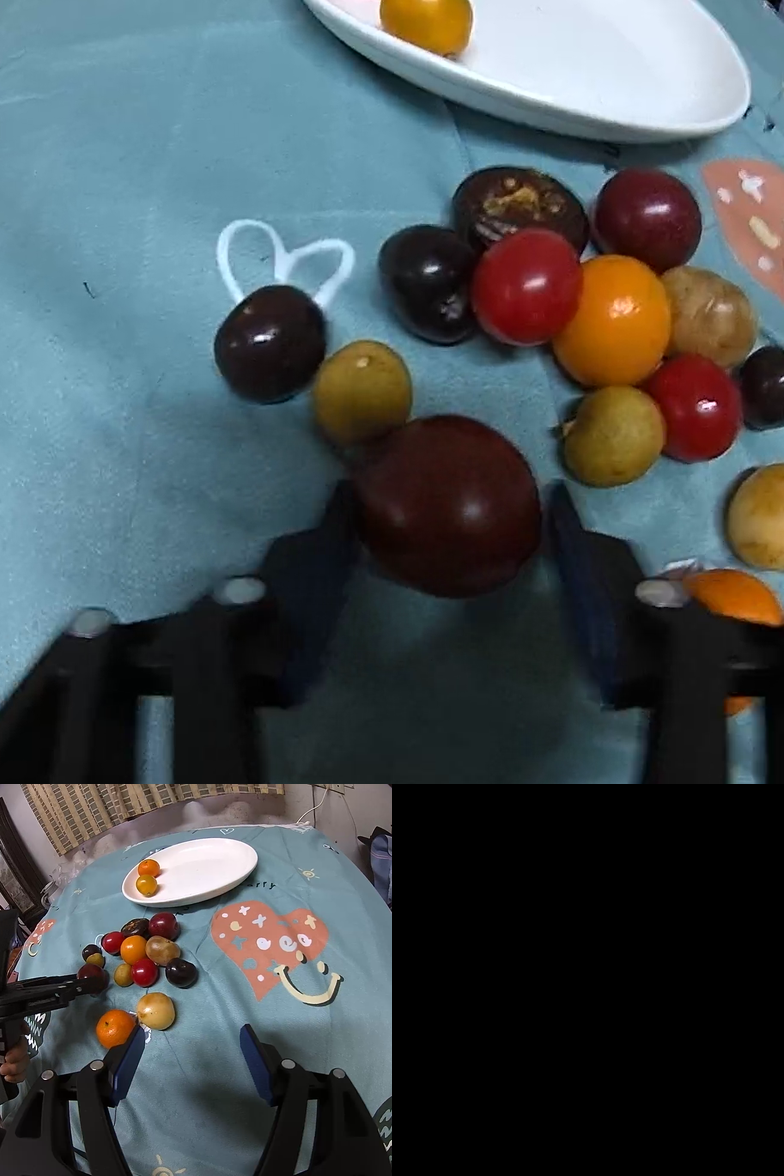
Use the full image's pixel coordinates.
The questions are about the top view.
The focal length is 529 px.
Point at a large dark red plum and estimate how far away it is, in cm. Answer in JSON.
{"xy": [448, 505], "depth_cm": 10.0}
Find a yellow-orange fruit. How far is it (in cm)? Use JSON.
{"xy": [426, 14], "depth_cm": 17.4}
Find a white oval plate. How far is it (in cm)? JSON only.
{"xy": [622, 69], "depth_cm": 23.8}
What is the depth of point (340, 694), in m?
0.107
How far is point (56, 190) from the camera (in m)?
0.140
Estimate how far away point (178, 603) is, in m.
0.107
